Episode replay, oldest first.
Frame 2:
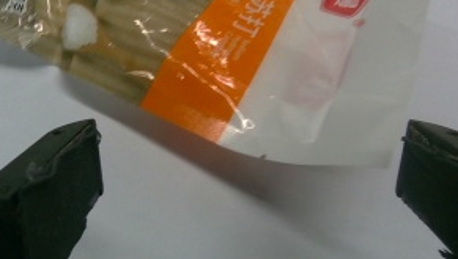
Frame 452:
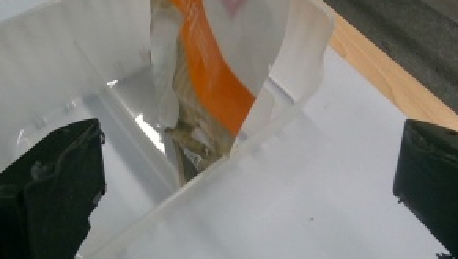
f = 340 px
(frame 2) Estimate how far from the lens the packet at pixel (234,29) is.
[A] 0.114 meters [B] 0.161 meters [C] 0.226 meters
[B]
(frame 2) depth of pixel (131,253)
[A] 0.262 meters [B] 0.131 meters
[B]
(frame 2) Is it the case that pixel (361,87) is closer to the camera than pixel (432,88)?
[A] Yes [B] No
[A]
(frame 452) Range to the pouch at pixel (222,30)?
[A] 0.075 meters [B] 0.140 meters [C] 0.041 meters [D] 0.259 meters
[B]
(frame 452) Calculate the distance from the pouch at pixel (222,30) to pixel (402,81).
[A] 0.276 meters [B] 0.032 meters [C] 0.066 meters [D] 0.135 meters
[A]
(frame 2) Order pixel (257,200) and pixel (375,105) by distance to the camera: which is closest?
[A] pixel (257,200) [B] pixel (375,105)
[B]
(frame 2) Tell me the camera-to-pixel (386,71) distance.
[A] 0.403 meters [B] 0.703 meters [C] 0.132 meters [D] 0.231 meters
[C]
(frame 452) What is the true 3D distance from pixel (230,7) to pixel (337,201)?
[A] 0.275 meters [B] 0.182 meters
[B]
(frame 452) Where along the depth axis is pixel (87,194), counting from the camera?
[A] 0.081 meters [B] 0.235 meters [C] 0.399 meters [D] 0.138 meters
[A]
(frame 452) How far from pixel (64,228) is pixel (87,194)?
0.011 meters
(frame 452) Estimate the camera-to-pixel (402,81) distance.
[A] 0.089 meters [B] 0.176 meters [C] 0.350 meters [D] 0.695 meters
[C]
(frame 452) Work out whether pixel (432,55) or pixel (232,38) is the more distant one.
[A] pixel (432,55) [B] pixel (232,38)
[A]
